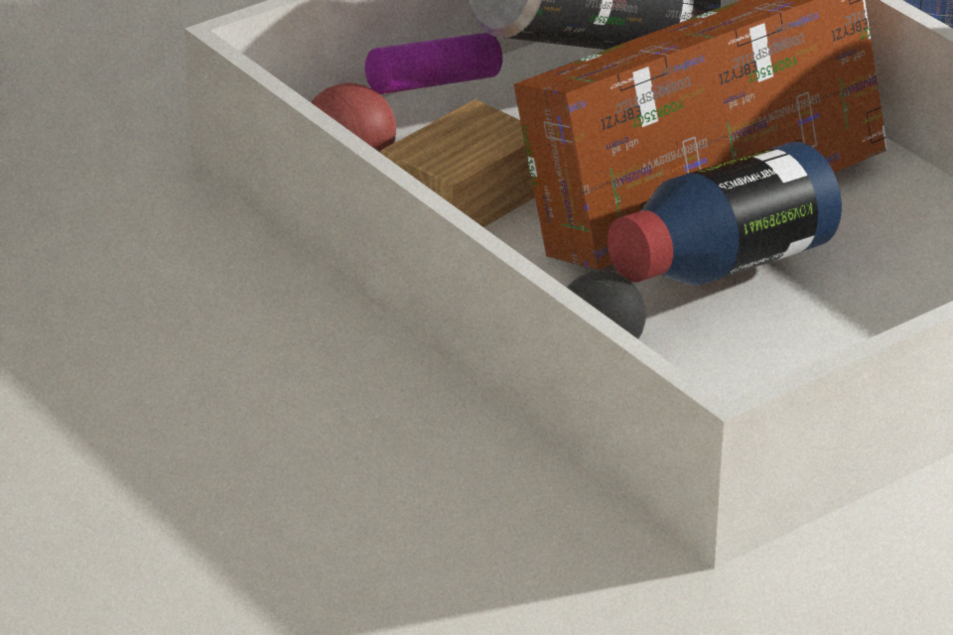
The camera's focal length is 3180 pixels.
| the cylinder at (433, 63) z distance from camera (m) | 1.6 |
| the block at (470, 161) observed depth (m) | 1.5 |
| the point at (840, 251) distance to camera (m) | 1.5 |
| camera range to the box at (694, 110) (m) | 1.5 |
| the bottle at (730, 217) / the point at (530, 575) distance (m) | 0.2 |
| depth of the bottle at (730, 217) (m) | 1.4 |
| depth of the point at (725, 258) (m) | 1.4 |
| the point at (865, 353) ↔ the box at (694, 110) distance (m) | 0.2 |
